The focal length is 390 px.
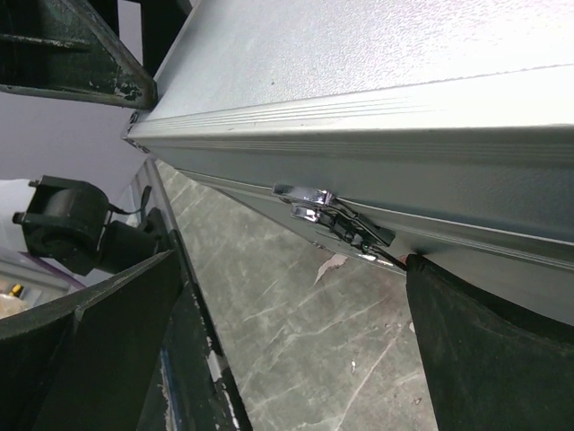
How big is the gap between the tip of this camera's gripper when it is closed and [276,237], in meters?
0.198

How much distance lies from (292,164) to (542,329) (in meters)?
0.083

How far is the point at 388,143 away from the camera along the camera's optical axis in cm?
8.9

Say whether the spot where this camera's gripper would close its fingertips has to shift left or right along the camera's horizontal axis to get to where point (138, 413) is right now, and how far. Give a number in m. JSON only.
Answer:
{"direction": "left", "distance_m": 0.046}

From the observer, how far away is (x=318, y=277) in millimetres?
287

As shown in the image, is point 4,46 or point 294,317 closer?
point 4,46

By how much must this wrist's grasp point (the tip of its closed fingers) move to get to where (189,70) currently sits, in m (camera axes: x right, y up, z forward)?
(-0.043, 0.081, 0.021)

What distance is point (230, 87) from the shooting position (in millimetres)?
137

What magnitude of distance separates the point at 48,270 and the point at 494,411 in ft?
2.728

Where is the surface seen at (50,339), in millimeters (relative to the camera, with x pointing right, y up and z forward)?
(-46, -24, 78)

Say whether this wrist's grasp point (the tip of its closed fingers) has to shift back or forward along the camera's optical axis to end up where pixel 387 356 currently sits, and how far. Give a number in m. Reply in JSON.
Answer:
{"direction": "forward", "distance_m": 0.071}

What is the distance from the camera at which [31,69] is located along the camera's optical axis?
188mm

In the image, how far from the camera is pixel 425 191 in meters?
0.103

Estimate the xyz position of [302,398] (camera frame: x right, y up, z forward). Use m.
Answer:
(0.010, -0.118, 0.252)

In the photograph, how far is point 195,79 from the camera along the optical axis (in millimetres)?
160

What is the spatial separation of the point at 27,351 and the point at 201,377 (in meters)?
0.292

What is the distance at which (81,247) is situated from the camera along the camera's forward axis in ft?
1.360

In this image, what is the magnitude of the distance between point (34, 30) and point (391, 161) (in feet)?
0.592

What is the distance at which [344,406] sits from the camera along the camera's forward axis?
0.227m

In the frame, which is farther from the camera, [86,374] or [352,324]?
[352,324]

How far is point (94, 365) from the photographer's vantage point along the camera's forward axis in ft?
0.309

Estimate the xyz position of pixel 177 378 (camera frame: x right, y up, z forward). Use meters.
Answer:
(-0.101, -0.150, 0.364)

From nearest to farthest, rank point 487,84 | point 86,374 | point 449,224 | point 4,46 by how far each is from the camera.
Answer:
1. point 487,84
2. point 86,374
3. point 449,224
4. point 4,46

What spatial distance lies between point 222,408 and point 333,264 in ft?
0.465

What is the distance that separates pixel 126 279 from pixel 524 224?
10.7 centimetres

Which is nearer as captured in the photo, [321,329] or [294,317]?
[321,329]

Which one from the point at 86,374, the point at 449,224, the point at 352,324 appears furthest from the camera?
the point at 352,324
